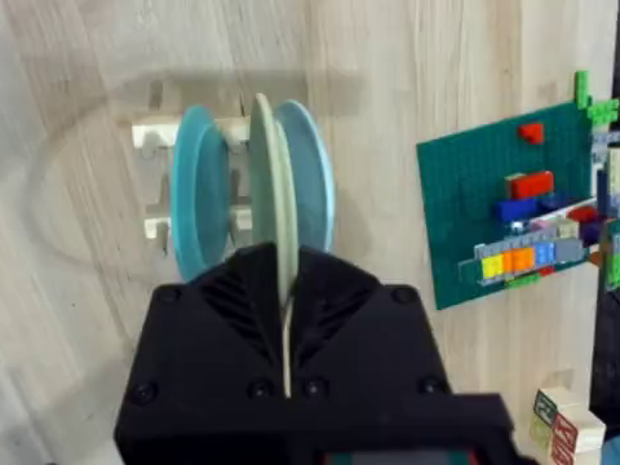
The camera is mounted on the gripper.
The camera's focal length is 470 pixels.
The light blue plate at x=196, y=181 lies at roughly 25.1 centimetres from the camera.
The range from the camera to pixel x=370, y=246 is 40.8 centimetres.
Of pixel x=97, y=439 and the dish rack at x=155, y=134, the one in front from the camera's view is the dish rack at x=155, y=134.
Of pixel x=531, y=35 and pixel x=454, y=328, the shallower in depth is pixel x=531, y=35.
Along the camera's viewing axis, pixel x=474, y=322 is 46.5 centimetres out.
